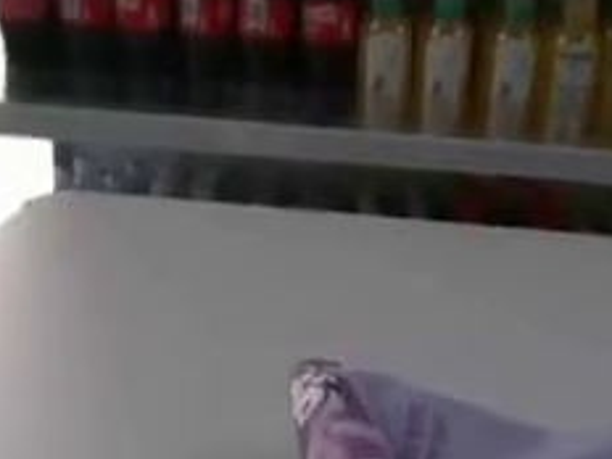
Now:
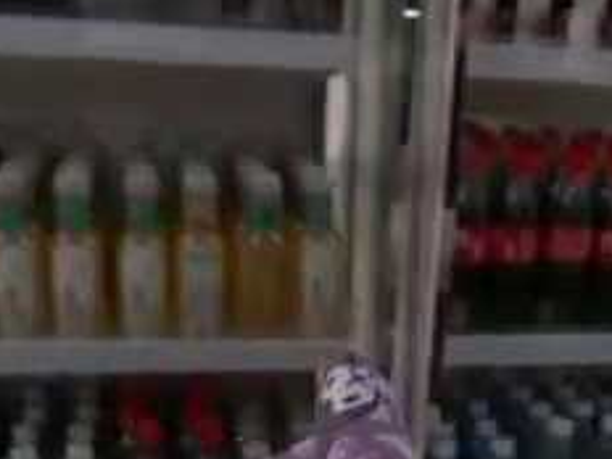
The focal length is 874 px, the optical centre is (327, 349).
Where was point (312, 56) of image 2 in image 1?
out of view
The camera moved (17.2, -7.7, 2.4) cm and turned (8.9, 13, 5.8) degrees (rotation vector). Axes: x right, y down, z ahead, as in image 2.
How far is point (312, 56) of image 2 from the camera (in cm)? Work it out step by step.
Match in image 1: out of view, so can't triangulate
Depth by eye: about 100.2 cm
